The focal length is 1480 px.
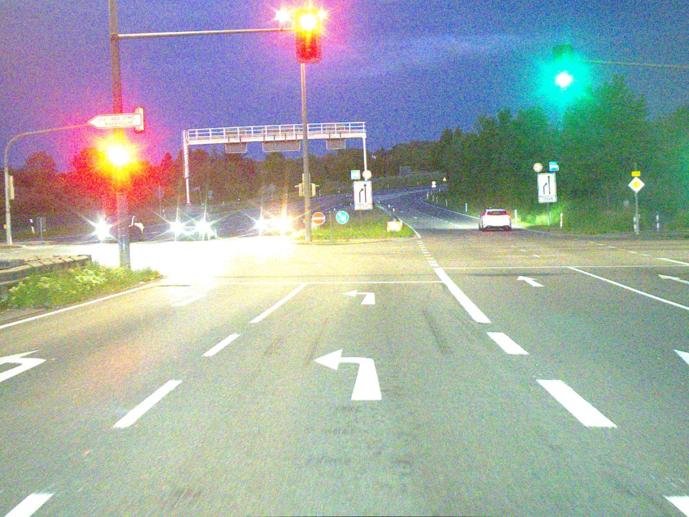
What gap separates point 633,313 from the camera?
78.6 feet

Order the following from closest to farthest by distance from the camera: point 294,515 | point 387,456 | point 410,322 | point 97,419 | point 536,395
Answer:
1. point 294,515
2. point 387,456
3. point 97,419
4. point 536,395
5. point 410,322

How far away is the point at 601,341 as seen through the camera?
61.8ft

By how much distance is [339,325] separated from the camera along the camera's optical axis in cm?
2202

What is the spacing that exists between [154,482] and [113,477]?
0.37 m

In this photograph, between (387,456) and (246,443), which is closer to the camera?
(387,456)

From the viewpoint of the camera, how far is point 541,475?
354 inches

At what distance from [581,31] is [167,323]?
25.6 m

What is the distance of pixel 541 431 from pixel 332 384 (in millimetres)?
3346

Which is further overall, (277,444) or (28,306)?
(28,306)

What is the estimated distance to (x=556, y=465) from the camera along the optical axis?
9.37 metres

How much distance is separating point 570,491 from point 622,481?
1.53ft

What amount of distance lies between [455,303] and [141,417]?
1591 cm

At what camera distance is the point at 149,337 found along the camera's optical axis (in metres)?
19.6

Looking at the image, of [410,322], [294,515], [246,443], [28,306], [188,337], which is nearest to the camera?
[294,515]

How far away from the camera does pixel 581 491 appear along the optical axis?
27.7ft

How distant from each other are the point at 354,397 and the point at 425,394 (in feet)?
2.11

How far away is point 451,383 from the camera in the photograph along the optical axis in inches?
556

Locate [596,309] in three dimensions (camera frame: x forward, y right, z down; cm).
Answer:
(2528, 433, 87)

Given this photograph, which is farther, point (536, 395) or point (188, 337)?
point (188, 337)

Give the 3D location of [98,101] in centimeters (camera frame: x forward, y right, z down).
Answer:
(3813, -635, -402)

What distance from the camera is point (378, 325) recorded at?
22.0m

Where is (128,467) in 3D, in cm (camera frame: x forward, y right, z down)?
(927, -135, 130)
